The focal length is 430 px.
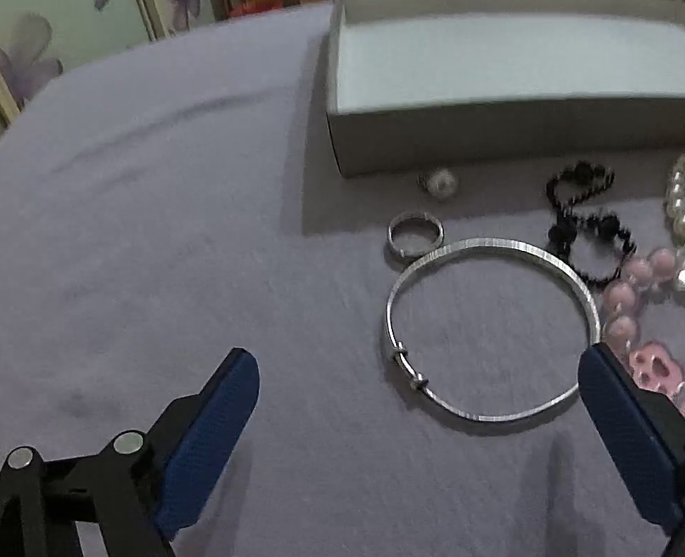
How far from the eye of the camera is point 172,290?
0.17m

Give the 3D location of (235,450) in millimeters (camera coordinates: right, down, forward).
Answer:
(-36, 56, 132)

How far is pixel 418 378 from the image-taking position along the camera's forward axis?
131 millimetres

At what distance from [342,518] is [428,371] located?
0.06 meters

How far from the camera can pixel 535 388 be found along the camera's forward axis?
0.411 feet

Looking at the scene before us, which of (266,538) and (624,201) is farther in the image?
(624,201)

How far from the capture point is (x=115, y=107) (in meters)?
0.29

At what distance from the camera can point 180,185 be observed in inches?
8.49

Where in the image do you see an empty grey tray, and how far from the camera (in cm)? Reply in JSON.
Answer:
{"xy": [561, 127], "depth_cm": 16.1}

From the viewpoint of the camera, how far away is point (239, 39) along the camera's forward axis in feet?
1.07

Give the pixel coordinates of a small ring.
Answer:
(414, 234)

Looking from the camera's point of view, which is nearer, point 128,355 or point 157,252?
point 128,355

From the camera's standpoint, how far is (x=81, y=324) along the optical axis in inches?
6.80

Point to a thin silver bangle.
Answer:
(490,331)

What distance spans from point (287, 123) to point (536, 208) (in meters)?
0.14

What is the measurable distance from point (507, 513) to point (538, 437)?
0.03m

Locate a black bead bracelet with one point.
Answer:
(585,222)

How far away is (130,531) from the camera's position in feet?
0.18

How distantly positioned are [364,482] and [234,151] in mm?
177

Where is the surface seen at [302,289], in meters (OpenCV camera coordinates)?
(-0.015, 0.004, 0.164)

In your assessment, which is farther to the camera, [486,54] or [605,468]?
[486,54]
